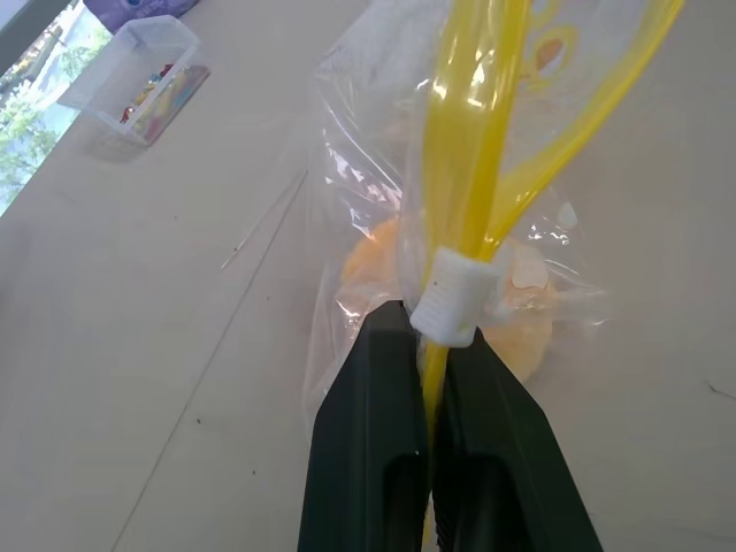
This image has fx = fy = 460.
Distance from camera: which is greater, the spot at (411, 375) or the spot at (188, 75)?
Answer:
spot at (188, 75)
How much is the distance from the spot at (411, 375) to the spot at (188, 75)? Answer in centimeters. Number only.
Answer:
38.4
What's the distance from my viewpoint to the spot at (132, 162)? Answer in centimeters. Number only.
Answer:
35.8
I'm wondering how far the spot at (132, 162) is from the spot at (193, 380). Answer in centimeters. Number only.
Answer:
23.3
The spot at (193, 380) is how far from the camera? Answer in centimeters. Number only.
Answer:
20.5
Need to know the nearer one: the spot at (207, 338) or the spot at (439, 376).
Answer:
spot at (439, 376)
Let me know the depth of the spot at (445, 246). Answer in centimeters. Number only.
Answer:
7.1
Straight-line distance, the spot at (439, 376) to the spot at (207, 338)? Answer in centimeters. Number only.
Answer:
17.2
